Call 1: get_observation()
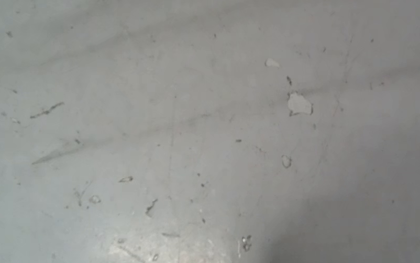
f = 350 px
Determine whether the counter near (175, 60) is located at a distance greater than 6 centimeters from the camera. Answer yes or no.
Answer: yes
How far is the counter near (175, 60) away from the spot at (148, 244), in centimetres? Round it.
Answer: ~6 centimeters
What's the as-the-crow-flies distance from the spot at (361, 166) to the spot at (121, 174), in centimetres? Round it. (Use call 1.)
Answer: ~8 centimeters
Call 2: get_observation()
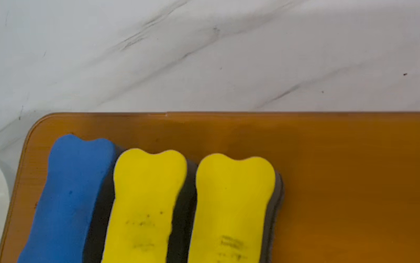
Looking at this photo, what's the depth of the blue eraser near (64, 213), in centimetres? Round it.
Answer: ~19 centimeters
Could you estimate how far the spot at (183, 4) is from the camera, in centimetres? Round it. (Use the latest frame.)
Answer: ~42 centimeters
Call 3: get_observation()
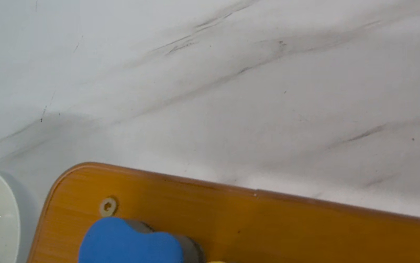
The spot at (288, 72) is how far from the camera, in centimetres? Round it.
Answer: ~31 centimeters
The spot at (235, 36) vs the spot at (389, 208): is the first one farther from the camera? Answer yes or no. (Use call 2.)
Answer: yes
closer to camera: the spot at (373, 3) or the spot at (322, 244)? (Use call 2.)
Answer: the spot at (322, 244)
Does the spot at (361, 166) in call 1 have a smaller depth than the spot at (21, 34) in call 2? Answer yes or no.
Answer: yes
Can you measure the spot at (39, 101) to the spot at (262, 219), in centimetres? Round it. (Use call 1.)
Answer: ~9 centimeters
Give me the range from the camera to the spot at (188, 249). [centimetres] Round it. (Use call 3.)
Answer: ~13 centimeters
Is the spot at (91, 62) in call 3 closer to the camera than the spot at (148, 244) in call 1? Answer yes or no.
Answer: no
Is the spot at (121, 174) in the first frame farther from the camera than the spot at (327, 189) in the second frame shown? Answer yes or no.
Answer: no
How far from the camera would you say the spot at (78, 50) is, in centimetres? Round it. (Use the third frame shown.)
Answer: ~40 centimeters
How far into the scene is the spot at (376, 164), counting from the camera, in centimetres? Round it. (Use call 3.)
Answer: ~25 centimeters
